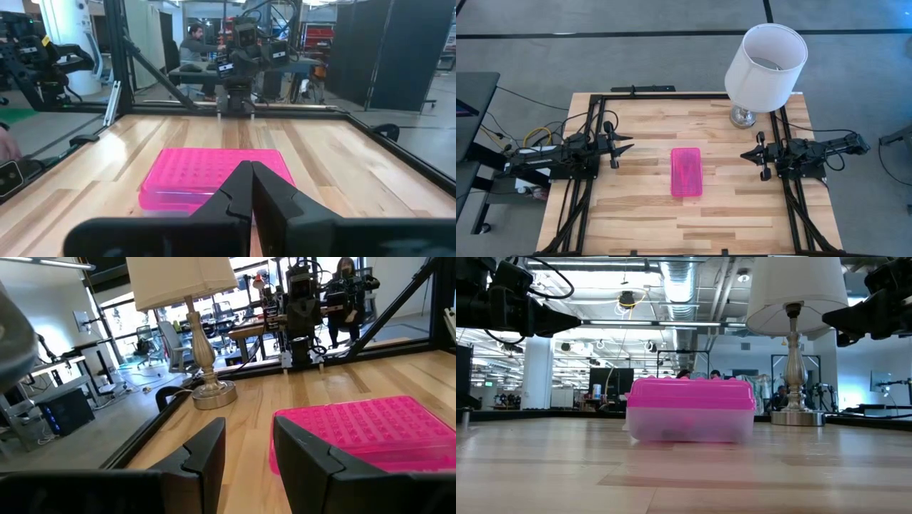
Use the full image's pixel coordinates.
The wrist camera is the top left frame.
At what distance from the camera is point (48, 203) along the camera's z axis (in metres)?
0.348

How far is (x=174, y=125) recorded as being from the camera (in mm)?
675

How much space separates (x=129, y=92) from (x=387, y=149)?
2.447ft

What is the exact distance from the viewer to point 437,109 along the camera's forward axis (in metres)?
3.835

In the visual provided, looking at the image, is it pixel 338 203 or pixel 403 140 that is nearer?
pixel 338 203

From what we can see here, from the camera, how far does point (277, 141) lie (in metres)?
0.589

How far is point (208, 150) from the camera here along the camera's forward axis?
1.281 ft

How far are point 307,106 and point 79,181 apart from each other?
0.717m

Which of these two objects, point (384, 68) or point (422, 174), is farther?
point (384, 68)

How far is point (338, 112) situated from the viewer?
774 mm

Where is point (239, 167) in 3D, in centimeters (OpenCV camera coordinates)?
(0.4, 1.6, 9.6)

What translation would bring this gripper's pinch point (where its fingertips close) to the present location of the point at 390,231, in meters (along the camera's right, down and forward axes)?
(0.014, -0.003, -0.074)

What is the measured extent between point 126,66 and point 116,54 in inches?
1.64

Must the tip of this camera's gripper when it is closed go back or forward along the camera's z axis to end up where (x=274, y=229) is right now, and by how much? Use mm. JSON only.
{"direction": "back", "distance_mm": 41}

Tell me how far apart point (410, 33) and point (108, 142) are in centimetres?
412.9

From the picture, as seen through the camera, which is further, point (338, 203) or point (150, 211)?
point (338, 203)

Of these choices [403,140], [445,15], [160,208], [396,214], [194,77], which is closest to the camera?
[160,208]

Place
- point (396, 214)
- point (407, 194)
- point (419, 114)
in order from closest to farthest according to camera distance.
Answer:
point (396, 214)
point (407, 194)
point (419, 114)

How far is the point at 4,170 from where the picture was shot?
1.144ft

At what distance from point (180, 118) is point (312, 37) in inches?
172.69

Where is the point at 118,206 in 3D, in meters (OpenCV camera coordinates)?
(-0.166, 0.116, 0.348)

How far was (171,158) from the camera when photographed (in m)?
0.362

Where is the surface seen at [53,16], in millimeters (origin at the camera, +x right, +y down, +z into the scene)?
(-1960, -1261, 2557)

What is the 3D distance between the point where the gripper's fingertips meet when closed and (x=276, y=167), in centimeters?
24.9

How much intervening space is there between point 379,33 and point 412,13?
42.6 centimetres

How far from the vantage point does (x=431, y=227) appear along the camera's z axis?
0.115ft

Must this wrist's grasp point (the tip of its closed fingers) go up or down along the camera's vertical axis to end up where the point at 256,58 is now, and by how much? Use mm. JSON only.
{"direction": "up", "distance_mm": 194}
